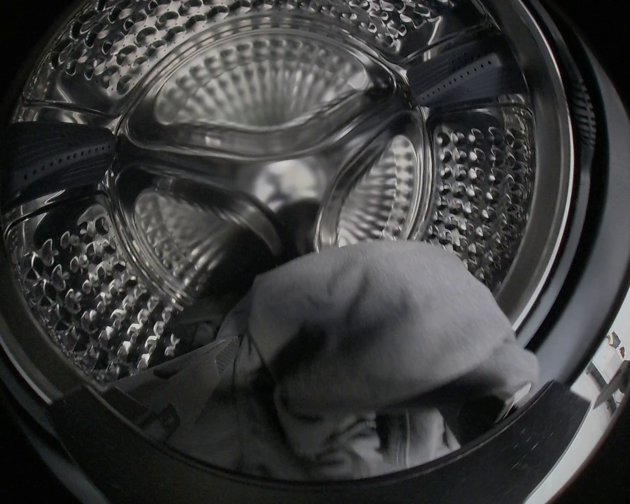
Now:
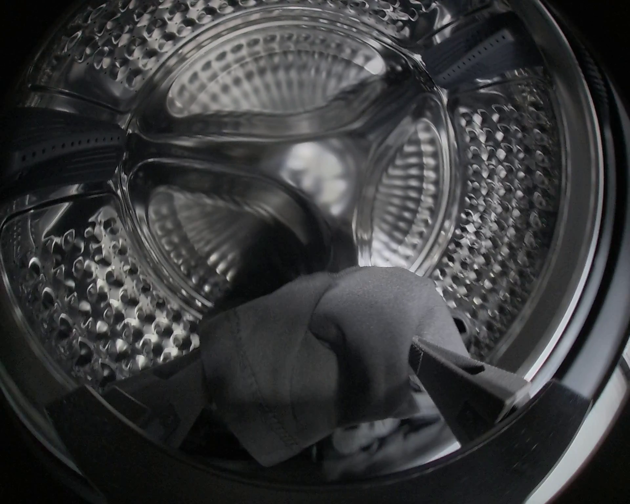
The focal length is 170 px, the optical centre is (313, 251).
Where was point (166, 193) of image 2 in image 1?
[151, 193]
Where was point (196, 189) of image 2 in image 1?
[178, 194]
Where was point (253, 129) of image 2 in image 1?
[232, 144]
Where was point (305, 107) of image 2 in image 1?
[281, 125]
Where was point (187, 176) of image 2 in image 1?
[171, 182]
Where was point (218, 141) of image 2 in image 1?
[200, 155]
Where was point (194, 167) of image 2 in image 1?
[178, 174]
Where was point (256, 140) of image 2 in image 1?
[233, 155]
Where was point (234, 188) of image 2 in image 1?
[212, 196]
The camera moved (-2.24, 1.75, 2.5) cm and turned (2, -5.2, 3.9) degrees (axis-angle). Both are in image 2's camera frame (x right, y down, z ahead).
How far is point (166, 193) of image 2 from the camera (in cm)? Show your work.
Same point in image 1: (151, 193)
Lens distortion: too large to triangulate
Estimated depth ≈ 16.6 cm
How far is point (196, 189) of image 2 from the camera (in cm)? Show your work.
Same point in image 1: (178, 194)
Lens distortion: too large to triangulate
Estimated depth ≈ 16.9 cm
